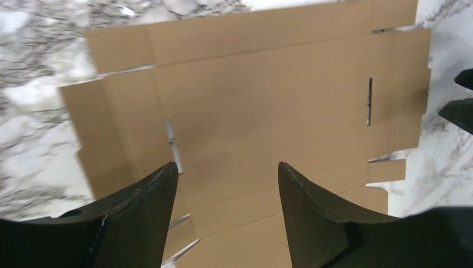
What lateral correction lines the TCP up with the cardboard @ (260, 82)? right 2.6 centimeters
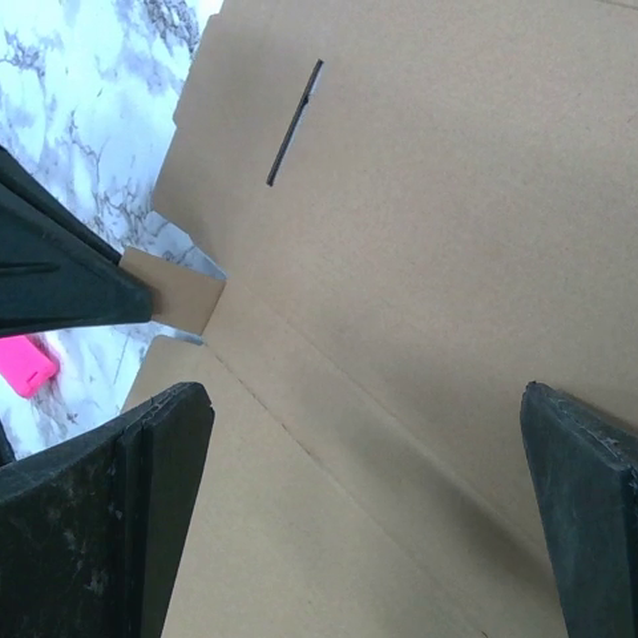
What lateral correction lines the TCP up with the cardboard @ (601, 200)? right 6.0 centimeters
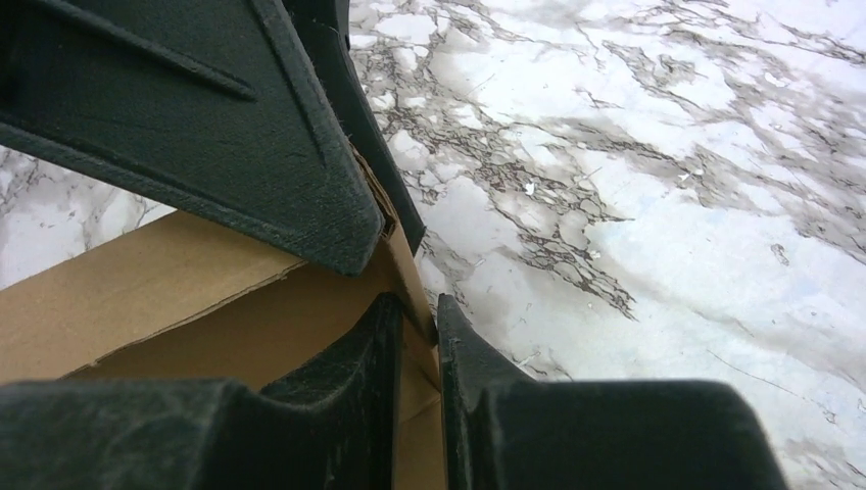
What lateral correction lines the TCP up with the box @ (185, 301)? left 4.4 centimeters
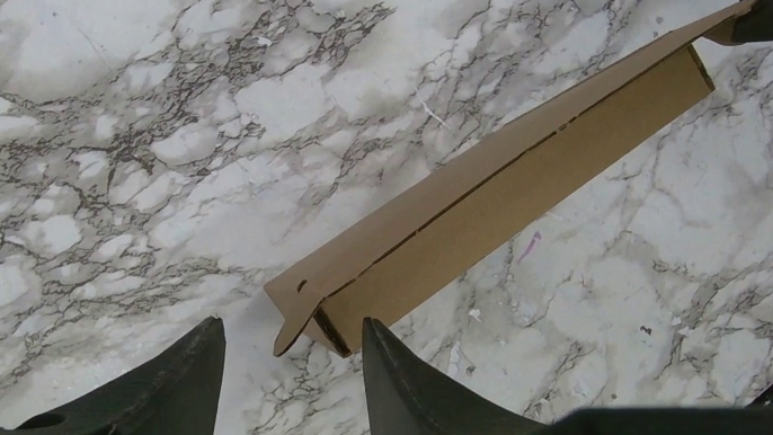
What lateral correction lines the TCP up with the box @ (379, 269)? right 3.0 centimeters
